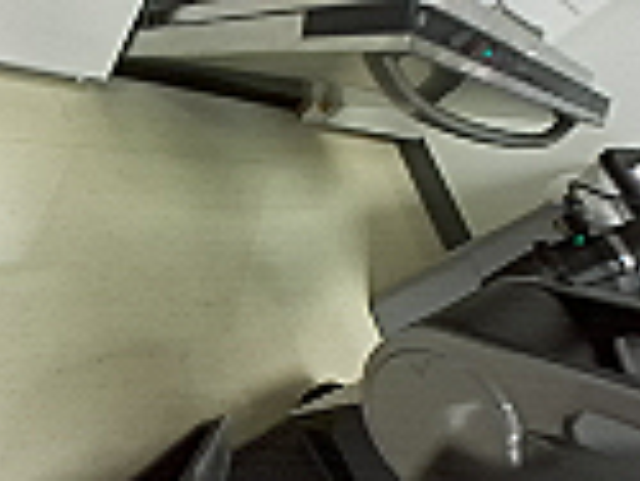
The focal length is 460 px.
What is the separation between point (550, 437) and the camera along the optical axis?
0.265m

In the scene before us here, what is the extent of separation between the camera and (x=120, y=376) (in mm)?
783

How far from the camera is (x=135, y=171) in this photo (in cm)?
98.2

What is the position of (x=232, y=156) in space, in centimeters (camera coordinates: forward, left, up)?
(119.6, 22.6, 21.9)

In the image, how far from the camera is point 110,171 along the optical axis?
0.941 metres

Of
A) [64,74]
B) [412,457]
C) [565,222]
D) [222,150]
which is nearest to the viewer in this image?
[412,457]

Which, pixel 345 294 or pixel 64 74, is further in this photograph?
pixel 345 294

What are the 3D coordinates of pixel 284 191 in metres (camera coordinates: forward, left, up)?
(1.259, 0.098, 0.132)

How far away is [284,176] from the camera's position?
1.289 meters

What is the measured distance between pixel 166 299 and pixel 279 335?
26.5cm

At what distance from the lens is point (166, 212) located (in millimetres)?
985

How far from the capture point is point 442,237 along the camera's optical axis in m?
1.659

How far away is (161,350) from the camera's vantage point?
0.846 metres

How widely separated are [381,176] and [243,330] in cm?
85.7

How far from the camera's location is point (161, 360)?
0.837 meters

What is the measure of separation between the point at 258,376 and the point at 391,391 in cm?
64.1

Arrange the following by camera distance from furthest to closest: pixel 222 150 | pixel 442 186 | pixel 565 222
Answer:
1. pixel 442 186
2. pixel 222 150
3. pixel 565 222

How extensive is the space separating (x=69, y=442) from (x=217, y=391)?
0.265m

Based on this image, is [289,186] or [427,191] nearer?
[289,186]

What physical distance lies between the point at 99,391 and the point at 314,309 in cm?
52.5

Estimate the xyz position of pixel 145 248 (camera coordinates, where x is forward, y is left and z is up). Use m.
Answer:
(0.916, 0.349, -0.015)

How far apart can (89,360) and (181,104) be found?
68.2 centimetres

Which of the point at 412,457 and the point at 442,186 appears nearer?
the point at 412,457
